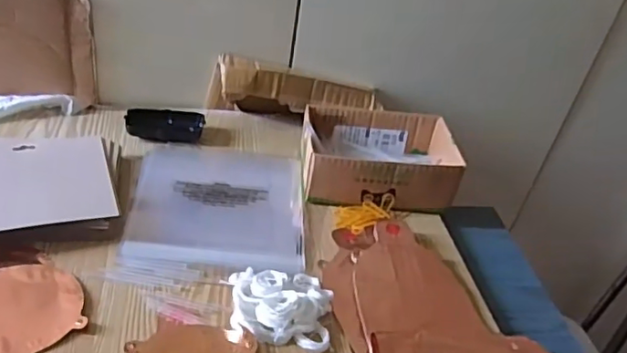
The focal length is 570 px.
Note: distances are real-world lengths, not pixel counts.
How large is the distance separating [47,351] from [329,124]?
480 mm

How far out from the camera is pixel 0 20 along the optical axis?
75.9cm

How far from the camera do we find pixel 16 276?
54.8cm

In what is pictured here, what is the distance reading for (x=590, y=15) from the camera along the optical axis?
930 mm

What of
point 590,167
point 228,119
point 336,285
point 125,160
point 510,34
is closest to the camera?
point 336,285

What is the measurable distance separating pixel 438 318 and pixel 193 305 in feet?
0.80

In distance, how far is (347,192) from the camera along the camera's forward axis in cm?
71.4

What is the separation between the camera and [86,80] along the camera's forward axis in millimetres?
829

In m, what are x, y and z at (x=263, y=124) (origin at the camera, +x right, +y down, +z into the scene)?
(-0.083, -0.080, 0.892)

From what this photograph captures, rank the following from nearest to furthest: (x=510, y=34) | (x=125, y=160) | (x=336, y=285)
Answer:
1. (x=336, y=285)
2. (x=125, y=160)
3. (x=510, y=34)

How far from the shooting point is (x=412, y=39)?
2.991 feet

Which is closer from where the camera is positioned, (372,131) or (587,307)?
(372,131)

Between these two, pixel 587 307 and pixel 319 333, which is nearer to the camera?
pixel 319 333

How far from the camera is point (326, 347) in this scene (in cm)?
54.4

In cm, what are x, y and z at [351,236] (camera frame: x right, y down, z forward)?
(4.0, 7.1, 68.0)

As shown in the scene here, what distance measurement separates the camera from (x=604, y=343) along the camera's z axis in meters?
1.29

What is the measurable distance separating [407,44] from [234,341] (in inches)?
22.33

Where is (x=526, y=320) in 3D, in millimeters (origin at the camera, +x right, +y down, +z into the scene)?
(223, 157, 655)

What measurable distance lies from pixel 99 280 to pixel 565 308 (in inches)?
43.88

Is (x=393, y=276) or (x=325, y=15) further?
(x=325, y=15)

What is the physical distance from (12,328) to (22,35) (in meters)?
0.47

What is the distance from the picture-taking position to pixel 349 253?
65.3 centimetres

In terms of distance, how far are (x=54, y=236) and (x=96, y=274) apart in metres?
0.07
